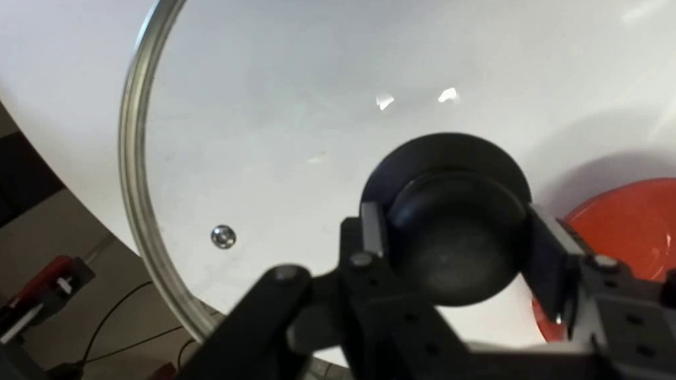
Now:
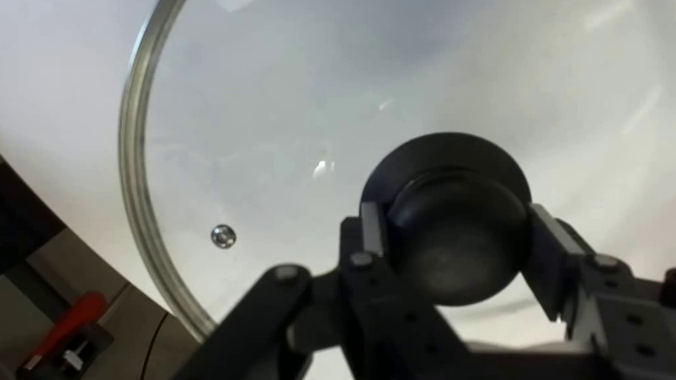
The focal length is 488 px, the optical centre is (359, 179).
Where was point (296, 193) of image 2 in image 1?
[247, 160]
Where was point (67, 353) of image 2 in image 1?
[60, 280]
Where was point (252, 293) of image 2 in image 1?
on the gripper
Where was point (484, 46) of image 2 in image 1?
[384, 58]
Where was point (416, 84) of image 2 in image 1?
[338, 82]
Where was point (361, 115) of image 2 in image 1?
[298, 102]
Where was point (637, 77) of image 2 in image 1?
[484, 84]
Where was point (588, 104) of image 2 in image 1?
[454, 102]
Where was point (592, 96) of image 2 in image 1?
[456, 96]
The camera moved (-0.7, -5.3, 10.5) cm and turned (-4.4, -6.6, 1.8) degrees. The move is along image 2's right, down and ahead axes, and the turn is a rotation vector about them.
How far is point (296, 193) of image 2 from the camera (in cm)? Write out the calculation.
Same point in image 1: (247, 160)
Lens distortion: small
Without the rotation = (247, 160) rotated by (4.4, 6.6, -1.8) degrees = (303, 126)
Shift in y = 126 - 193 = -67 px
Pixels from centre = 126 - 179 = -53 px
Depth = (focal length × move down - pixels from centre × move ahead) / shift = (488 × (-5.3) - (-53) × 10.5) / (-67) = (-2586.4 - (-556.5)) / (-67) = -2029.9 / (-67) = 30.3 cm
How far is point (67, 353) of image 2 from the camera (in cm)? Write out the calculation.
Same point in image 1: (60, 280)
Lens distortion: small
Without the rotation = (60, 280) rotated by (4.4, 6.6, -1.8) degrees = (138, 244)
Shift in y = 244 - 353 = -109 px
Pixels from centre = 244 - 179 = 65 px
Depth = (focal length × move down - pixels from centre × move ahead) / shift = (488 × (-5.3) - 65 × 10.5) / (-109) = (-2586.4 - 682.5) / (-109) = -3268.9 / (-109) = 30.0 cm
